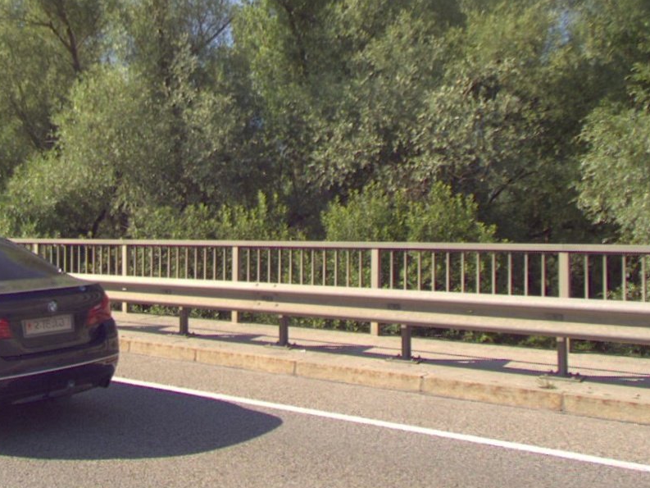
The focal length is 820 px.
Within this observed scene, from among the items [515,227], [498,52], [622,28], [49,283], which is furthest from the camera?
[622,28]

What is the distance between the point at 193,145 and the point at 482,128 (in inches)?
261

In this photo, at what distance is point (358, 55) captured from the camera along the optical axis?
23.8 metres

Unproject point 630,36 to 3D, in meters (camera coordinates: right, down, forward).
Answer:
(9.13, -6.24, 27.43)

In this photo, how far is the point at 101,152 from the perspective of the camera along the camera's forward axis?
19583 millimetres

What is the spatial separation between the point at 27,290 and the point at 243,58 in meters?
17.4

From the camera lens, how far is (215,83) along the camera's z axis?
818 inches

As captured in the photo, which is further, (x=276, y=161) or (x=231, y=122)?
(x=276, y=161)

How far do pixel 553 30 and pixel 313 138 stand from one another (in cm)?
632

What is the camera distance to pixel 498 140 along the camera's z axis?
18614 millimetres

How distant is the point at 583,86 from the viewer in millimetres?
24494

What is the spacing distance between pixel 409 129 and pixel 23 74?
1312 cm

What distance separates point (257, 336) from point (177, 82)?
13265 millimetres

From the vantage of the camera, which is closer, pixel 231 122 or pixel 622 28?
pixel 231 122

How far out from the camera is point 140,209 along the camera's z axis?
19.9 m

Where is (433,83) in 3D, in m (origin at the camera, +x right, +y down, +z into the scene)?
(2.40, -3.61, 19.66)

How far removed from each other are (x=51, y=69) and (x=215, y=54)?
6407mm

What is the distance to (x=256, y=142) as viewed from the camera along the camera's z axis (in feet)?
71.0

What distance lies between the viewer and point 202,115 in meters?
20.0

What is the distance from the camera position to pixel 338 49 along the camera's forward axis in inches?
949

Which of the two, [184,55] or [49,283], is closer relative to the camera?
[49,283]

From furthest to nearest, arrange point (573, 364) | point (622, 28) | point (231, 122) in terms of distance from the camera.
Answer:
point (622, 28), point (231, 122), point (573, 364)

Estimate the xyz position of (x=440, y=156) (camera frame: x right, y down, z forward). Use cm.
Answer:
(240, -186, 1858)
